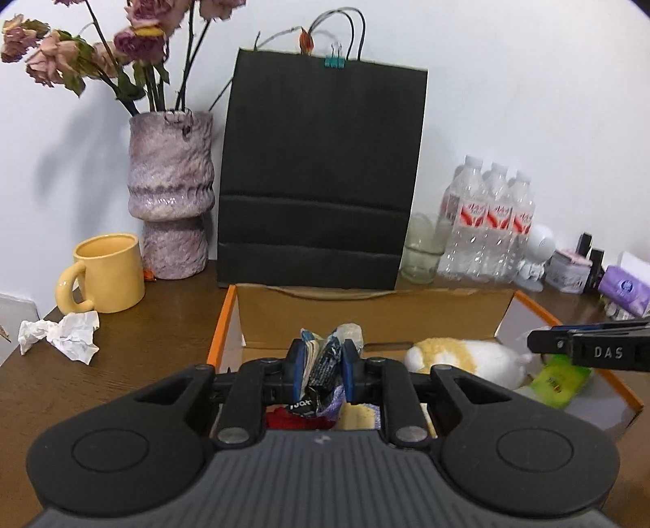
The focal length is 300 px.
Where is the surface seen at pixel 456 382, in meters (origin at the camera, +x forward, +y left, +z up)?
(0.085, -0.042, -0.035)

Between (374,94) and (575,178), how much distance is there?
0.57 m

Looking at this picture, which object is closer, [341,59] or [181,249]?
[341,59]

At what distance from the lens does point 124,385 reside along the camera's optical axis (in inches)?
8.60

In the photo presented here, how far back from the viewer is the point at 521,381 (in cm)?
21.8

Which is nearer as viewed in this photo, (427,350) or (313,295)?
(427,350)

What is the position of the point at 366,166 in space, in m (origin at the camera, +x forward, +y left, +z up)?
(0.372, -0.055, 0.135)

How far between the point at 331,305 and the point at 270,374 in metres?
0.19

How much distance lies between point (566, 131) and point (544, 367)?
1.879 feet

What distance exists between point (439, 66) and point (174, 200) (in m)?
0.48

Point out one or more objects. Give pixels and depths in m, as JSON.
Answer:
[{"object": "yellow mug", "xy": [108, 272], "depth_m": 0.293}, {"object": "green packet", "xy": [559, 384], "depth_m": 0.210}, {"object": "plush toy", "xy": [463, 360], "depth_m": 0.222}, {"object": "orange cardboard box", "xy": [222, 325], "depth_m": 0.207}, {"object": "black paper bag", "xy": [321, 175], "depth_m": 0.374}]

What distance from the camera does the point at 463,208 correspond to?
470 millimetres

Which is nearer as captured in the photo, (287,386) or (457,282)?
(287,386)

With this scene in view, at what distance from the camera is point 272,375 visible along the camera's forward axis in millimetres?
97

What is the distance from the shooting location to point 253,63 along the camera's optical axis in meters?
0.31

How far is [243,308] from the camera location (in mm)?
277

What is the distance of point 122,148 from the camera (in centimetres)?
42.2

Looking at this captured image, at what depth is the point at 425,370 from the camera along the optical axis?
0.714 feet
